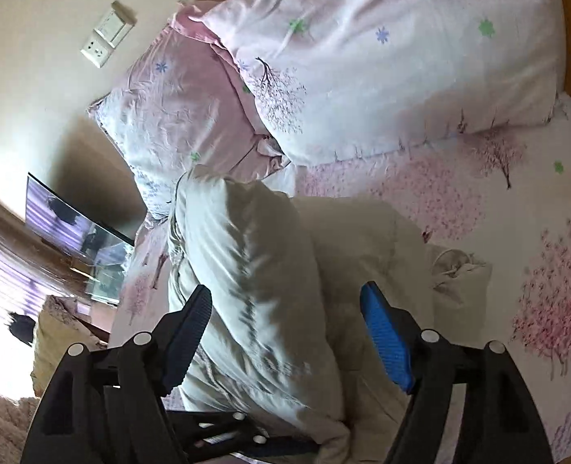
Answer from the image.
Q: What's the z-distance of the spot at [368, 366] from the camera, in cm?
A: 15.4 cm.
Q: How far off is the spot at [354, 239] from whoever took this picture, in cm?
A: 17.8 cm.
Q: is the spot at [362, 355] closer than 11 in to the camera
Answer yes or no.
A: Yes.
